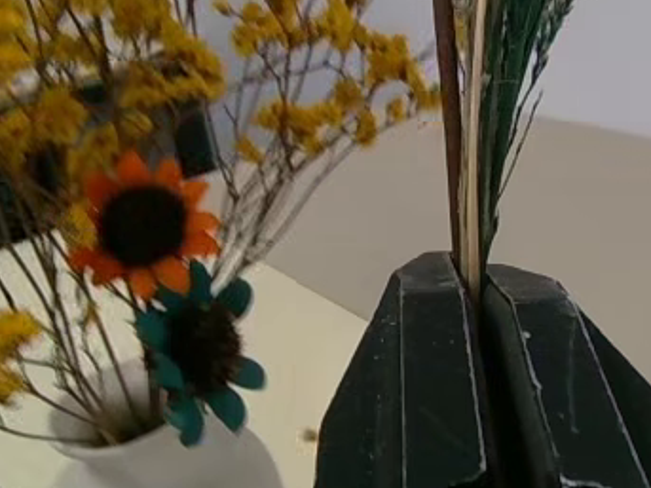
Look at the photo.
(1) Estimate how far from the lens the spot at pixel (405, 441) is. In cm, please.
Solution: 6.2 centimeters
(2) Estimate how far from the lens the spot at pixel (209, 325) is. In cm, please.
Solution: 21.8 centimeters
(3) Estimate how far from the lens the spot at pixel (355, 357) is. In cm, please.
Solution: 7.4 centimeters
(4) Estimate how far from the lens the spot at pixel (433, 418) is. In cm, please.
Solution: 6.3 centimeters
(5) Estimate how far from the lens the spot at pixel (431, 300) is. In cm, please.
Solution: 7.6 centimeters
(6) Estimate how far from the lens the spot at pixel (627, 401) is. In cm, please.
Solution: 6.5 centimeters
